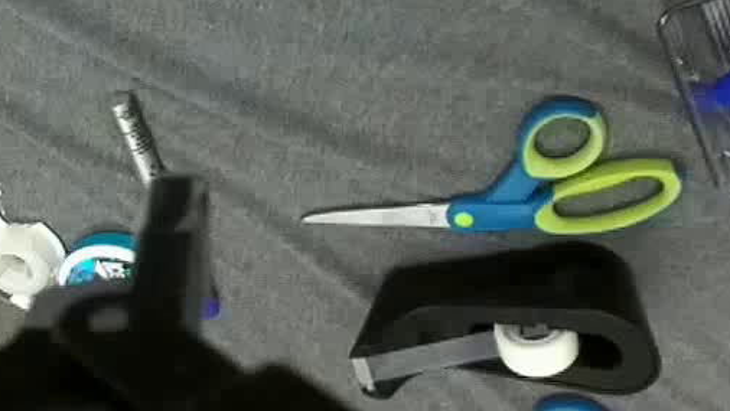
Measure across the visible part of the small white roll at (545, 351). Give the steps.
Actual span: about 4.1 cm
Endpoints: (499, 350), (578, 353)
Span in pixels = sqrt((578 - 499)^2 + (353 - 350)^2) = 79 px
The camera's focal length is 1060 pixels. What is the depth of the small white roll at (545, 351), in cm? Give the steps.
Distance = focal length * actual span / span in pixels = 1060 * 4.1 / 79 = 55.0 cm
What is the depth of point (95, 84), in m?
0.600
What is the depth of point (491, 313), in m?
0.569
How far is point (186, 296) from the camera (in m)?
0.127
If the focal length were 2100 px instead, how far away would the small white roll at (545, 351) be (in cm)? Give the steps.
Distance = focal length * actual span / span in pixels = 2100 * 4.1 / 79 = 109.0 cm
